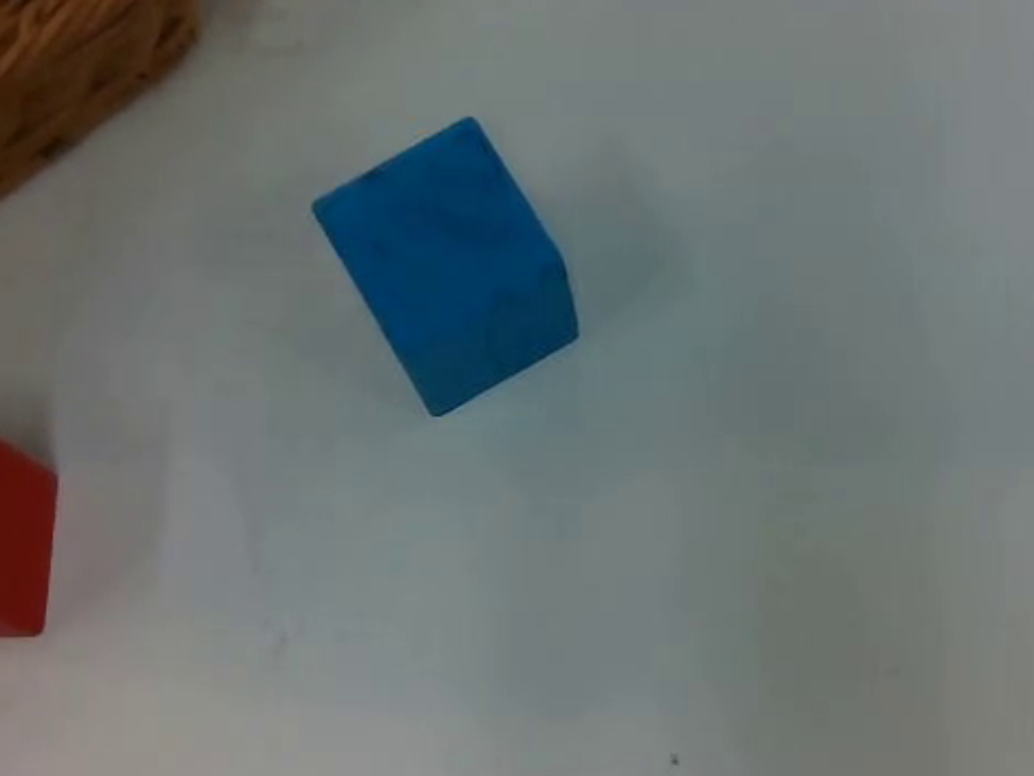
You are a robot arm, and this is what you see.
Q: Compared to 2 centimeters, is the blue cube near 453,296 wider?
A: yep
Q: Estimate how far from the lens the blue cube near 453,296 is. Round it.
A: Estimated at 35 centimeters.
